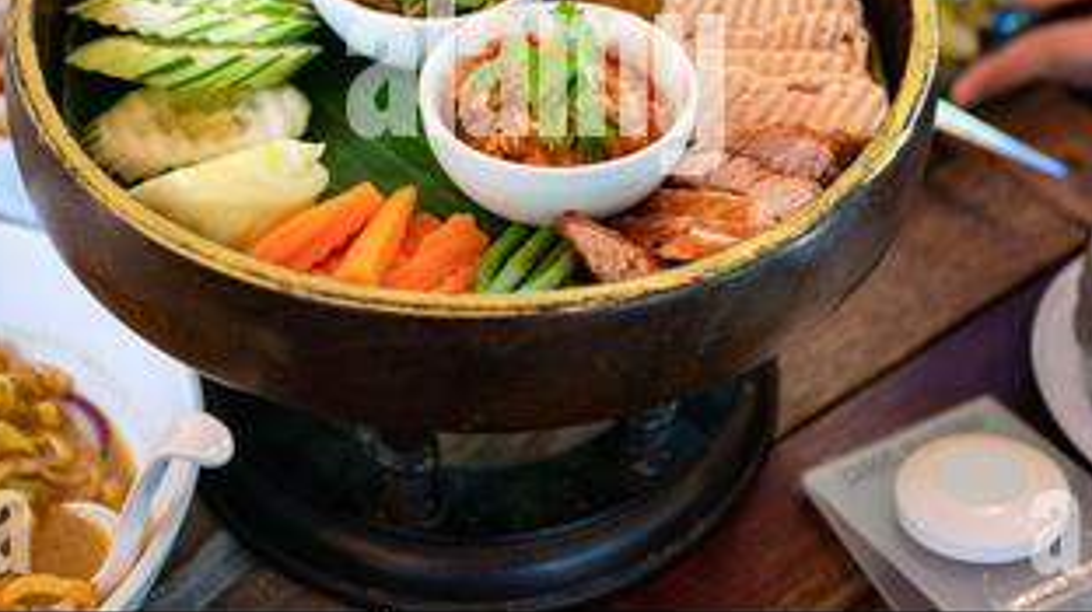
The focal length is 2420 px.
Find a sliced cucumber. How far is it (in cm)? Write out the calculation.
Location: (190, 64)
Endpoints: (71, 57), (313, 57)
Size in the image = 313 - 71 = 242 px
Physical size: about 7.5 cm
Distance from the camera = focal length * physical size / size in the image = 2420 * 7.5 / 242 = 75.0 cm
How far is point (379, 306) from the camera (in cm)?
65.8
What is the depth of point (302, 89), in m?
0.768
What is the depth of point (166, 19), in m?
0.762
